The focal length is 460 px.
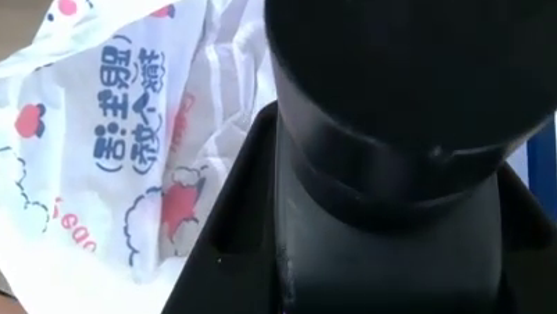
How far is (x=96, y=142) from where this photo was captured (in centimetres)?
38.0

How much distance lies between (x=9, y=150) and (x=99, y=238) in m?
0.092

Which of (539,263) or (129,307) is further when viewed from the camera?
(129,307)

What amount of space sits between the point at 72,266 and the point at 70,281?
0.039 feet

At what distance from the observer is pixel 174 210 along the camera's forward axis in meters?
0.380

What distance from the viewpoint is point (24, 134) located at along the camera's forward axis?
36.0 cm

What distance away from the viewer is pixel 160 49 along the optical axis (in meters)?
0.386

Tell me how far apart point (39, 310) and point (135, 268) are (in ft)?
0.238

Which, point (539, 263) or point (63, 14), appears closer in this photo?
point (539, 263)

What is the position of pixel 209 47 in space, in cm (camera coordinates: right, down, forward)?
(-6.0, -9.5, 39.2)

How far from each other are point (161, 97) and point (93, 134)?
0.203 ft

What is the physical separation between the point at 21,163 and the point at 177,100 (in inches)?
4.86

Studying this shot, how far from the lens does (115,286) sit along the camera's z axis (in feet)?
1.117

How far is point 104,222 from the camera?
1.217 feet

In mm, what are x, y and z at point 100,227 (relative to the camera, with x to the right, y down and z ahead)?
(-139, 55, 369)

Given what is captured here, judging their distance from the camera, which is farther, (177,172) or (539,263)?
(177,172)

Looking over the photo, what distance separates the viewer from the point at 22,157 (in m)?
0.352

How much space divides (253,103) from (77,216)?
162 mm

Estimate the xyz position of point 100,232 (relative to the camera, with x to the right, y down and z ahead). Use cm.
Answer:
(-13.9, 5.9, 36.7)

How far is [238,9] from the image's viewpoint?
1.253 feet

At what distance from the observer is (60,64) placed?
1.235 ft
